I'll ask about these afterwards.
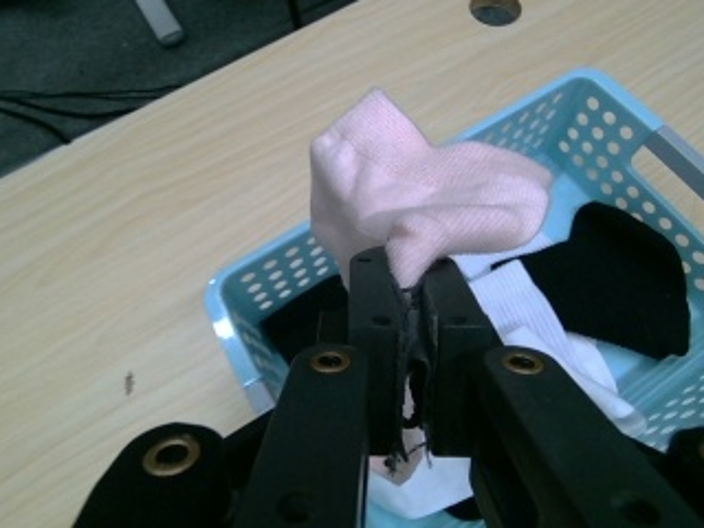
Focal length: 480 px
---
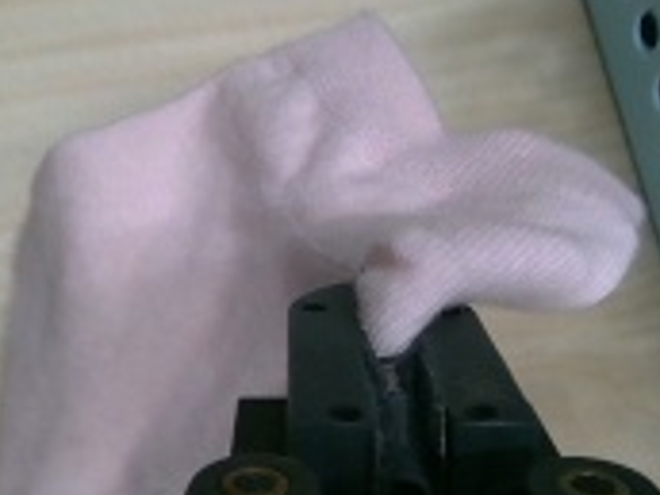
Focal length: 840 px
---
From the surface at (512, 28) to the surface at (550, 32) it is 0.01 meters.
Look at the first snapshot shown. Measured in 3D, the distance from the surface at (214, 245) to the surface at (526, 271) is 0.23 meters.
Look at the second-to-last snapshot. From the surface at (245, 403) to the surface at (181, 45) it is 1.32 meters.
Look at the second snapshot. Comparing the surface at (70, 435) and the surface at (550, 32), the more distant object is the surface at (550, 32).
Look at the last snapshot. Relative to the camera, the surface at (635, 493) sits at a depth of 0.07 meters.
